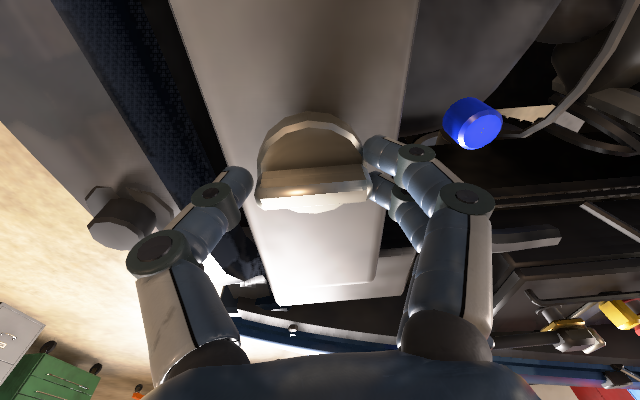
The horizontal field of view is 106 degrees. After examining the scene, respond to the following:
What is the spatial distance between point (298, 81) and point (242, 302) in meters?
0.326

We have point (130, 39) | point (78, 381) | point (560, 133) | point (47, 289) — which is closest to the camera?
point (130, 39)

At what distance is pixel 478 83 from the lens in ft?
0.634

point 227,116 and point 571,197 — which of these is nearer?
point 227,116

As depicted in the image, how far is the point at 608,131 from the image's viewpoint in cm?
24.3

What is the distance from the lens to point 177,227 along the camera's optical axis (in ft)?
0.273

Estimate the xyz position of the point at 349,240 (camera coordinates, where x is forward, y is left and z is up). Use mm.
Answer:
(186, -22, -31)

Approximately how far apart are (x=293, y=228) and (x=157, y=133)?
0.320ft

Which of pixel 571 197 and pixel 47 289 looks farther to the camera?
pixel 47 289

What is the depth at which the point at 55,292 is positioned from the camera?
2043 millimetres

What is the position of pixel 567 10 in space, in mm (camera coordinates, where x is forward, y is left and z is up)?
(243, -245, 188)

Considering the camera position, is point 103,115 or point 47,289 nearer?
point 103,115

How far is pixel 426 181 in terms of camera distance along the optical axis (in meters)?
0.082

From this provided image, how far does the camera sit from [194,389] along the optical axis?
40 millimetres

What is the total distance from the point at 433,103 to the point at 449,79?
0.95 inches

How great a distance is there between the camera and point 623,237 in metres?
0.310

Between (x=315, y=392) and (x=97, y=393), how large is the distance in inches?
242.04

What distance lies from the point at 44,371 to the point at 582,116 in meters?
4.150

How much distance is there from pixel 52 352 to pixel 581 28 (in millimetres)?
4634

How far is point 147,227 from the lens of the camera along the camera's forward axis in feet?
0.457

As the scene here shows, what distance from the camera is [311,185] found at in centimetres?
9.9

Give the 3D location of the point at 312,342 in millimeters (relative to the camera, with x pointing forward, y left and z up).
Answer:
(376, 12, -219)

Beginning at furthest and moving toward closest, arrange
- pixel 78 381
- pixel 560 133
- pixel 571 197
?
pixel 78 381, pixel 571 197, pixel 560 133
